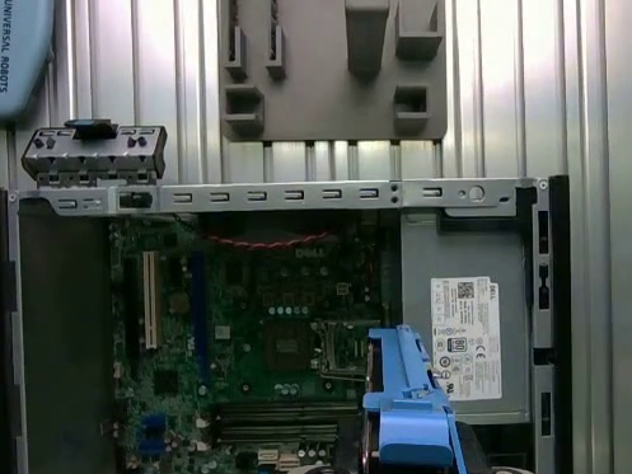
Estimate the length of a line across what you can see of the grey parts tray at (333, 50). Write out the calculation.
Real size ≈ 19.8 cm
Edge pixels: (221, 38), (444, 38)
Apparent size = 444 − 221 = 223 px
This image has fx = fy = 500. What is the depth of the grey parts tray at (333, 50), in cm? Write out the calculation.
Distance = focal length × real size ÷ apparent size = 500 × 19.8 ÷ 223 = 44.4 cm
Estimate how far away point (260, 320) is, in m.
0.453
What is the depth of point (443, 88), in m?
0.469
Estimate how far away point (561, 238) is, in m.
0.304
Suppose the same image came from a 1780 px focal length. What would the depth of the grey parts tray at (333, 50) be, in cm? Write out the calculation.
Distance = focal length × real size ÷ apparent size = 1780 × 19.8 ÷ 223 = 158.0 cm
